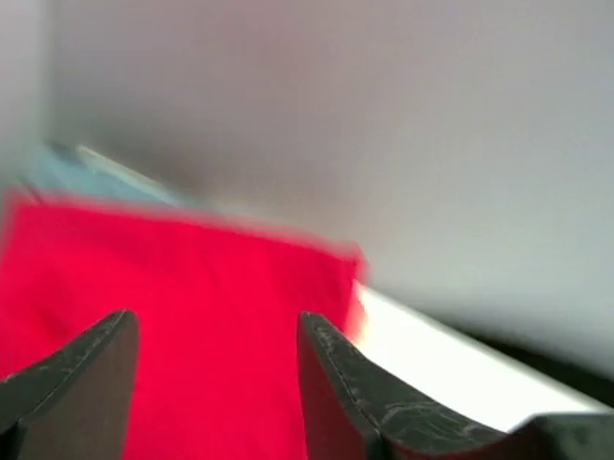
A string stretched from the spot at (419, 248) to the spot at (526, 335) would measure 17.2 cm.
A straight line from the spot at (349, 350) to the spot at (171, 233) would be 26.2 cm long.
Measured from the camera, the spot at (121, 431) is 12.7 cm away.
